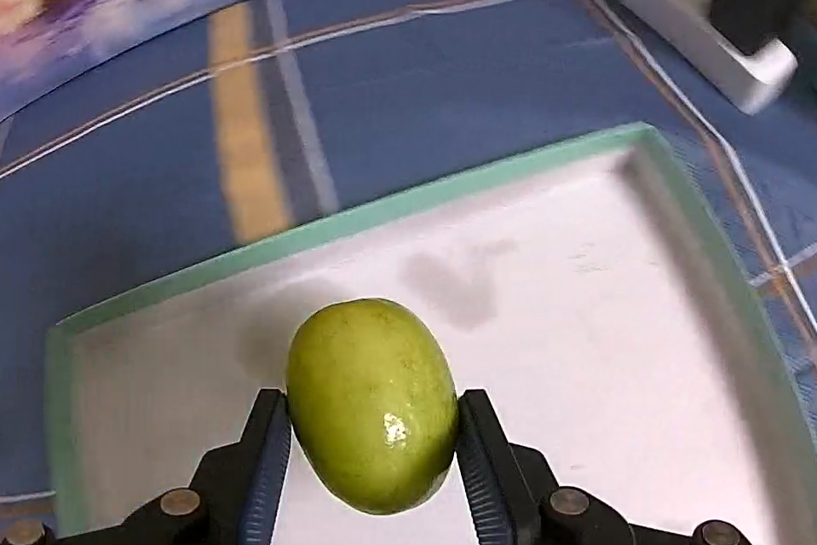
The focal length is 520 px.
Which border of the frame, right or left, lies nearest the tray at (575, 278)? Right
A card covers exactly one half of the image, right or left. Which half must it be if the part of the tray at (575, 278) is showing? Left
